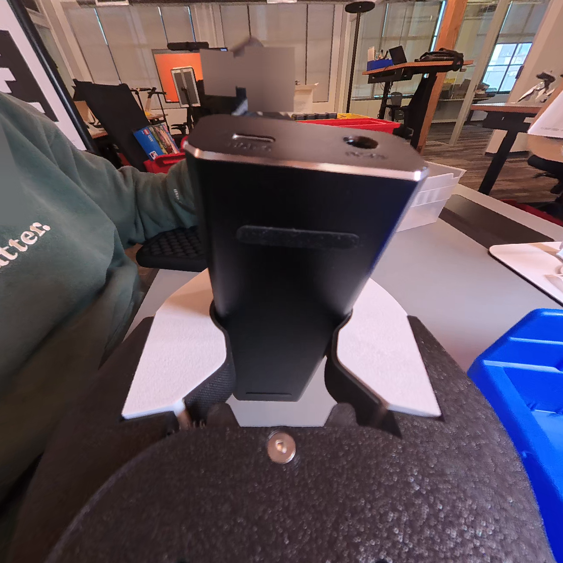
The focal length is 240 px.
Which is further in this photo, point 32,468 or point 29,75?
point 29,75

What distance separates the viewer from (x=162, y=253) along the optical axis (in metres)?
0.39

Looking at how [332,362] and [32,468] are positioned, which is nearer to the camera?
[332,362]

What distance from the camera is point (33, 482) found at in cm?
4.8

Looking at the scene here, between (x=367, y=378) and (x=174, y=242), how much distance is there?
42.4 centimetres

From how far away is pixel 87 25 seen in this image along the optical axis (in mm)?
4786

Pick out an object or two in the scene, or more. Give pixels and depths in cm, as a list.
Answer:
- black hub (301, 243): 5.9 cm
- round port (361, 142): 5.4 cm
- white tray (530, 265): 35.9 cm
- slot port (252, 138): 4.9 cm

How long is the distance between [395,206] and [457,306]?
0.33m

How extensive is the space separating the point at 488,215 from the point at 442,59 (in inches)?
127.18

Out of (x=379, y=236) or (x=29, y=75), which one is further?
(x=29, y=75)

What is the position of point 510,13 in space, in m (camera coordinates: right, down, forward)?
(3.840, -4.495, 3.964)

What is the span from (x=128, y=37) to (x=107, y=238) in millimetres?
7478

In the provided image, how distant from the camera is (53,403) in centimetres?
18.9

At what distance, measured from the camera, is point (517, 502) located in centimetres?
4.5

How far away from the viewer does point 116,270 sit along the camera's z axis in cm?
32.9

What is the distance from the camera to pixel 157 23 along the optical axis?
4.89 metres

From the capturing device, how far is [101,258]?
0.29 meters

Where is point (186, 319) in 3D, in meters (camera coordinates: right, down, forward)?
(-0.035, 0.014, 0.088)
